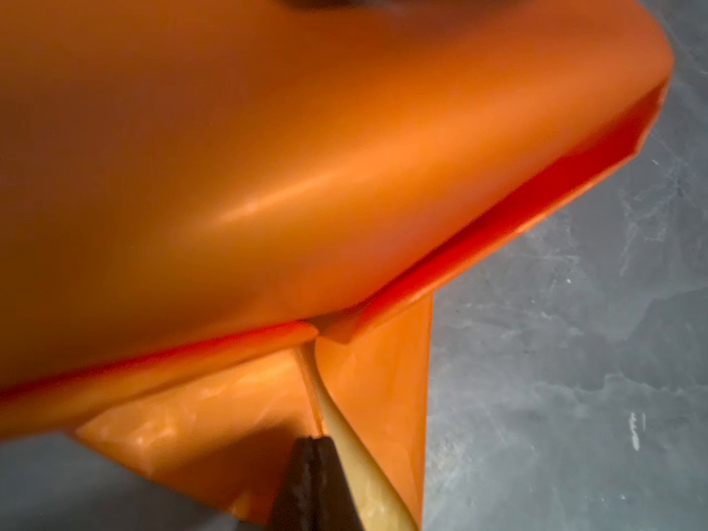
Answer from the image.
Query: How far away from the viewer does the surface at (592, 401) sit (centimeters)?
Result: 14.2 centimeters
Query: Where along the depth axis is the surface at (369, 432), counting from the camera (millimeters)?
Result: 101 millimeters
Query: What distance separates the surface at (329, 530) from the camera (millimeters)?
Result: 67 millimeters
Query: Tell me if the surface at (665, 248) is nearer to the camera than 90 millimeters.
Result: No
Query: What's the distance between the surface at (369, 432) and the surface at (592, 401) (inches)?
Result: 3.5 inches
